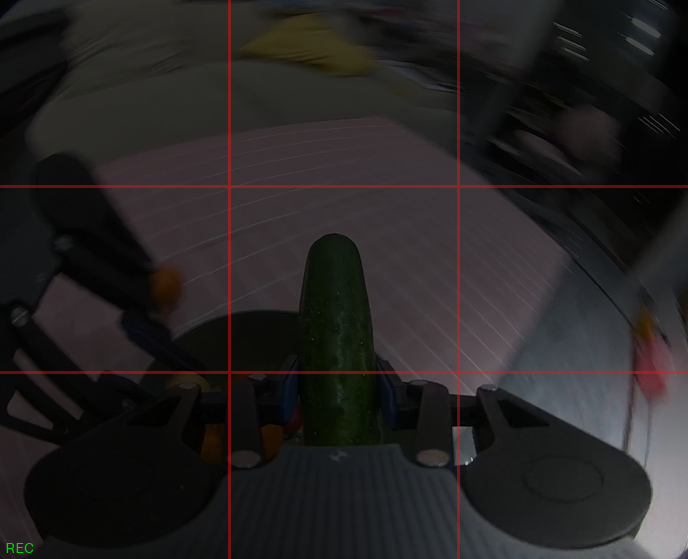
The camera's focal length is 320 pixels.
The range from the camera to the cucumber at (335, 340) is 126 millimetres.
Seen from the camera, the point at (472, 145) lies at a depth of 2321 millimetres.
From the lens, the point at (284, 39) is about 1000 millimetres away.
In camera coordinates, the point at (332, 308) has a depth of 134 millimetres.
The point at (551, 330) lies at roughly 1109 millimetres from the camera.
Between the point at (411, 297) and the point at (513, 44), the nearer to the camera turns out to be the point at (411, 297).
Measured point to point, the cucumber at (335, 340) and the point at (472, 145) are 2743 millimetres apart.
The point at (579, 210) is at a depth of 2399 millimetres.
